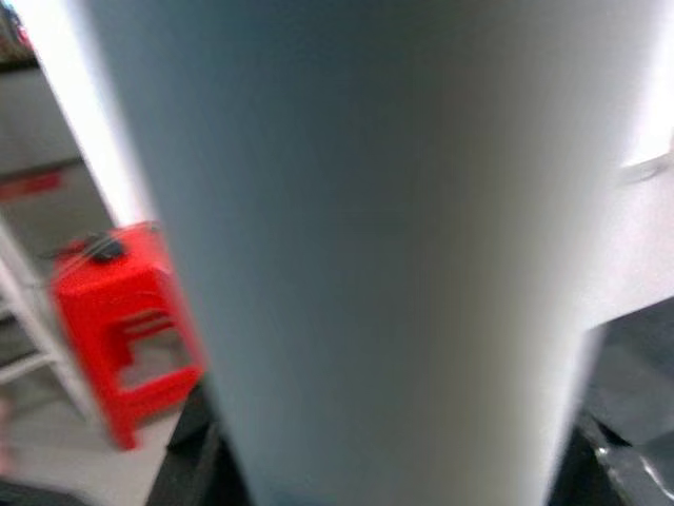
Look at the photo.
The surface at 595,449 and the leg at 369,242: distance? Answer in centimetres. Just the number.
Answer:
4.9
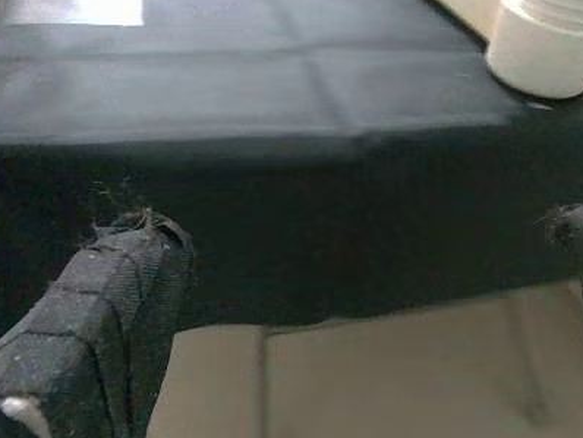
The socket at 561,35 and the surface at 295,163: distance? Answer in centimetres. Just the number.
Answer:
13.2
